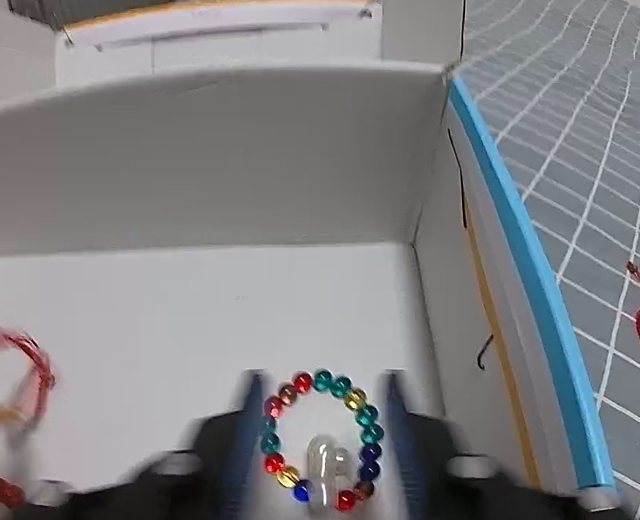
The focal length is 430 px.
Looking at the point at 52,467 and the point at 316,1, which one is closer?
the point at 52,467

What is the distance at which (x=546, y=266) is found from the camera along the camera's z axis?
0.112 meters

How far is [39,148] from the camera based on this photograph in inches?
7.65

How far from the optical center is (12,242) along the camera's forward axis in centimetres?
24.9

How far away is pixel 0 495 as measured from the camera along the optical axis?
15.4 centimetres

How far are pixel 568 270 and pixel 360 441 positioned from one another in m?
0.183

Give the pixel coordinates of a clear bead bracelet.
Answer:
(327, 476)

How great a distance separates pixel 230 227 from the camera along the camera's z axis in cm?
25.3

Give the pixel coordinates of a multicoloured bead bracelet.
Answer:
(321, 439)

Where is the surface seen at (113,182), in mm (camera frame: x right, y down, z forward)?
(-115, -44, 219)

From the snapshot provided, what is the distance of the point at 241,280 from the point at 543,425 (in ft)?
0.613

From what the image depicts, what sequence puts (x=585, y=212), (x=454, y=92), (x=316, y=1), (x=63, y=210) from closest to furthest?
(x=454, y=92), (x=63, y=210), (x=585, y=212), (x=316, y=1)

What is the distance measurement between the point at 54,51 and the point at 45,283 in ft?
0.939

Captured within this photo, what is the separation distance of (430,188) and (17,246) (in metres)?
0.278

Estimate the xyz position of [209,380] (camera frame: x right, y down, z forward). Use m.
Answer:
(-0.057, 0.061, 0.210)

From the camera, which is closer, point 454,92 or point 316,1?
point 454,92

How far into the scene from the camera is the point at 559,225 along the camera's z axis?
0.289 metres

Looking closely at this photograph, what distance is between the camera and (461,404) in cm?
17.2

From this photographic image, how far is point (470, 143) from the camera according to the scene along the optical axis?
0.506 feet
